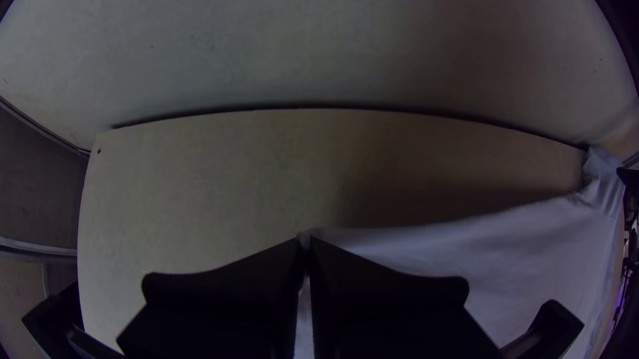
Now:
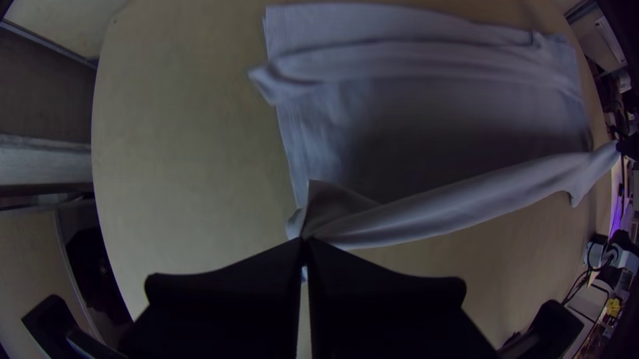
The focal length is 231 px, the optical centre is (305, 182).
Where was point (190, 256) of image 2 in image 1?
out of view
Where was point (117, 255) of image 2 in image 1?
out of view
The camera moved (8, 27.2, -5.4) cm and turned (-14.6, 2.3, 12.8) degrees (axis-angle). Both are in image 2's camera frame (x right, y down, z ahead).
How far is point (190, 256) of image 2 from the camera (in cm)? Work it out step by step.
Same point in image 1: out of view, so can't triangulate
Depth: about 22.6 cm
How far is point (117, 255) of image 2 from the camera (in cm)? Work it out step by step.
Same point in image 1: out of view, so can't triangulate
Depth: about 23.6 cm
